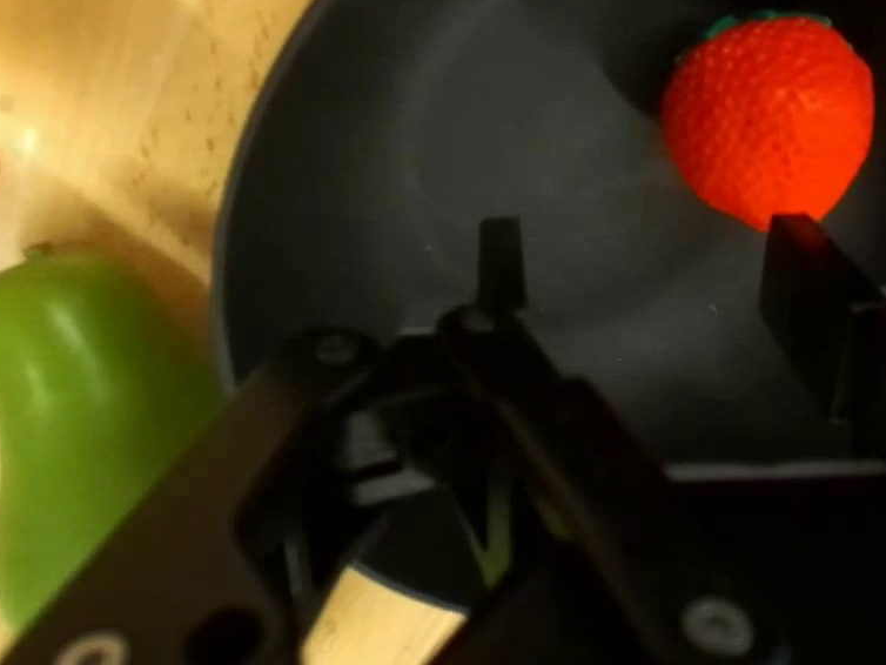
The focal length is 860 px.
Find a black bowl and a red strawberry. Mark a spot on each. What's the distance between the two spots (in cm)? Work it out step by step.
Black bowl: at (457, 108), depth ≈ 19.3 cm
Red strawberry: at (765, 114), depth ≈ 16.9 cm
Gap in the image plane ≈ 6.3 cm
Depth gap = 19.3 − 16.9 = 2.4 cm
Total distance = √(gap in the image plane² + depth gap²) = √(6.3² + 2.4²) = 6.7 cm
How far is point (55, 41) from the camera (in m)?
0.167
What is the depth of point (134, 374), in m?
0.170
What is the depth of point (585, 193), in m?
0.212
